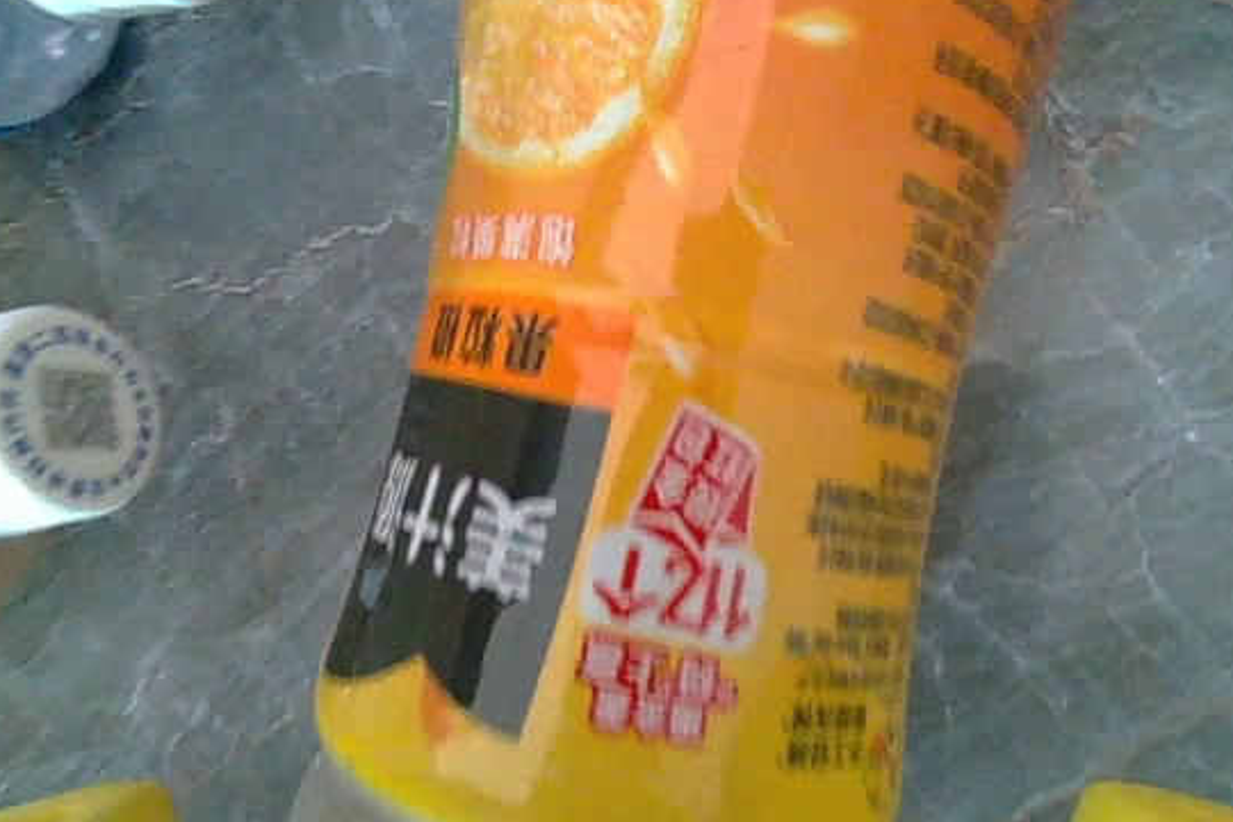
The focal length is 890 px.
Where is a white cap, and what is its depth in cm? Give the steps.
Position in the image: (19, 417)
Opposite edges: (21, 308), (21, 533)
Apparent size = 533 - 308 = 225 px
True size ~ 3.0 cm
Depth = focal length * true size / apparent size = 890 * 3.0 / 225 = 11.9 cm
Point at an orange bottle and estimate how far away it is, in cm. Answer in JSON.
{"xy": [678, 406], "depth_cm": 7.0}
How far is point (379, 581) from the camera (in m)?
0.082
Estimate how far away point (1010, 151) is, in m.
0.078
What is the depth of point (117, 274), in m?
0.162
